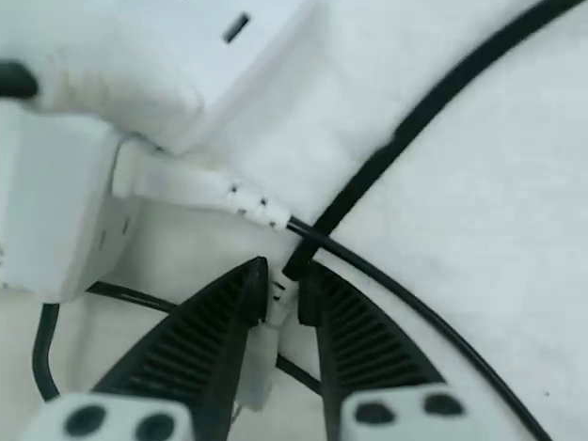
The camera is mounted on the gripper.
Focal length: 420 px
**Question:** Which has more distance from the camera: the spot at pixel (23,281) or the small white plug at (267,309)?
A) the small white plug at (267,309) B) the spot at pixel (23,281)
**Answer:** A) the small white plug at (267,309)

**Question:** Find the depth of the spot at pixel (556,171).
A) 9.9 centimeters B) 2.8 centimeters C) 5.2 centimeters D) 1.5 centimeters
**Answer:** A) 9.9 centimeters

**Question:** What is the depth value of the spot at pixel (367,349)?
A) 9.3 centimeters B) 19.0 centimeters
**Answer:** A) 9.3 centimeters

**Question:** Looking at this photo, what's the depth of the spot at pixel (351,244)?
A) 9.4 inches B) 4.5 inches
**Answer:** B) 4.5 inches

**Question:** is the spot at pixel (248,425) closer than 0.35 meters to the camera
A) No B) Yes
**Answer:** B) Yes

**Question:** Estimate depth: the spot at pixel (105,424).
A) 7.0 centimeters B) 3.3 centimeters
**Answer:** A) 7.0 centimeters

